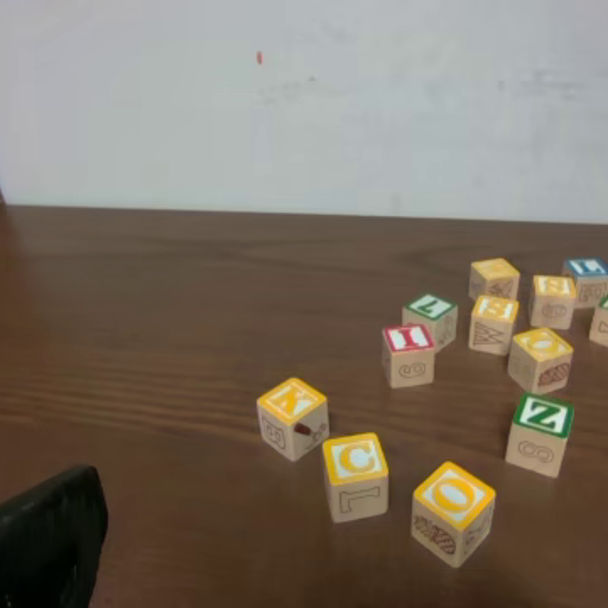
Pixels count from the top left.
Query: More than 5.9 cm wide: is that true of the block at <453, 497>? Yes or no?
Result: no
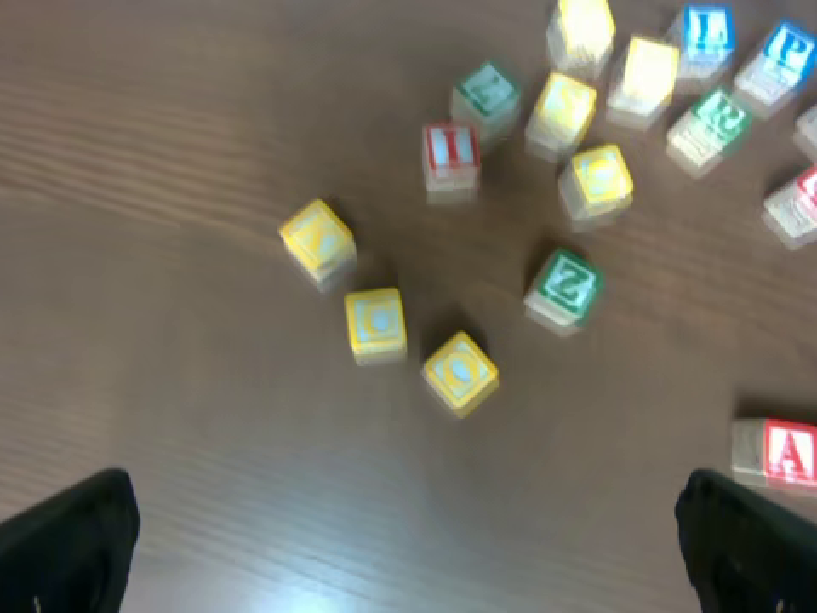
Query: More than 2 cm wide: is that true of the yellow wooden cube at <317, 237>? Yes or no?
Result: yes
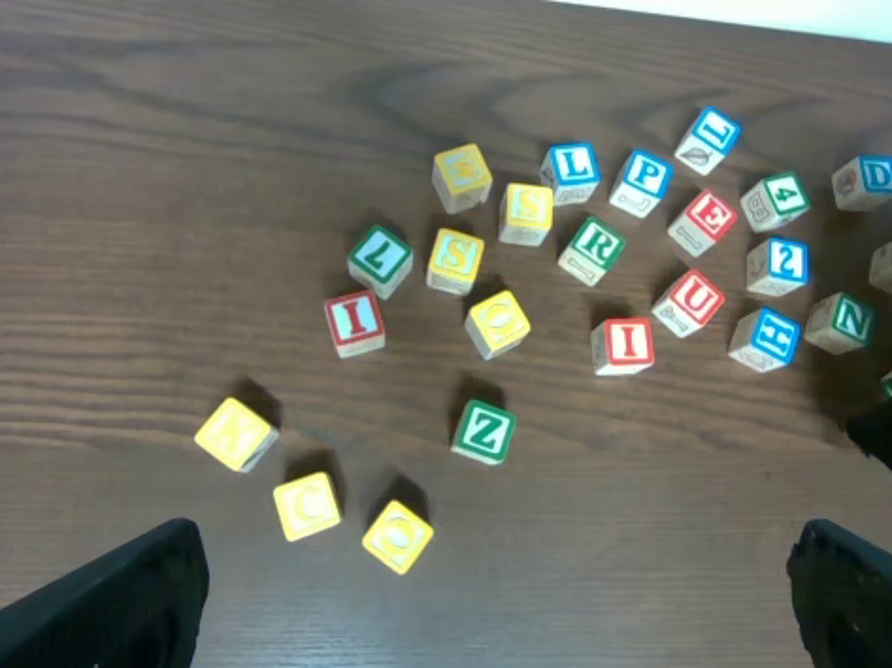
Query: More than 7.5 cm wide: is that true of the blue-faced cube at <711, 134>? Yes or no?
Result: no
